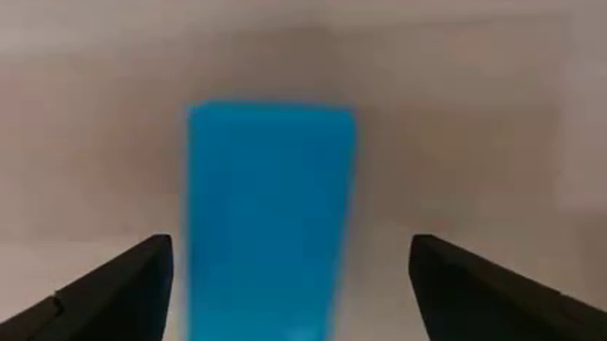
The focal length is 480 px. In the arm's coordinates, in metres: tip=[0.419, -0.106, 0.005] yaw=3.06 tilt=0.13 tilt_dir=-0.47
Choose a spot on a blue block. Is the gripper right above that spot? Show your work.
Blue block: at (271, 153)
Spot straight below the gripper: (300, 254)
Error right in the image ~ -0.007 m
Error up in the image ~ 0.023 m
Image right, in the arm's axes = (cos(yaw), sin(yaw)) = (cos(3.06), sin(3.06)) = (-0.997, 0.082)
Image up, in the arm's axes = (-sin(yaw), cos(yaw)) = (-0.082, -0.997)
Move = error right * image right + error up * image up = -0.007 * (-0.997, 0.082) + 0.023 * (-0.082, -0.997) = (0.005, -0.024) m
Goal = tip + move = (0.419, -0.106) + (0.005, -0.024) = (0.424, -0.130) m
Length of the move = sqrt(0.005**2 + (-0.024)**2) = 0.025 m
Lined up (within 0.02 m)? 0.025 >= 0.02, so no
